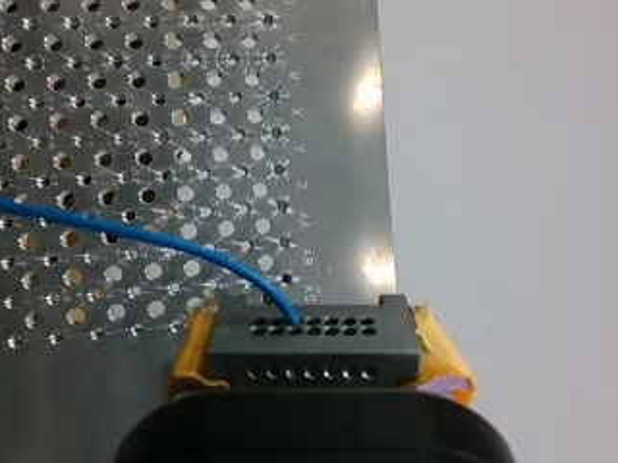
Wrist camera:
depth from camera for the surface at 230,184 Answer: That's 31.2 cm.
Tell me how far into the scene the desk @ 35,99 sits, measured from the camera. Answer: That's 29.8 cm.
Give me the depth of the surface at 423,348. Answer: It's roughly 11.7 cm from the lens.
Could you estimate how far the surface at 141,141 is from the camera? Answer: Roughly 30.5 cm from the viewpoint.
Tell me the distance from the viewpoint to the surface at 253,107. Answer: The surface at 253,107 sits about 31.5 cm away.
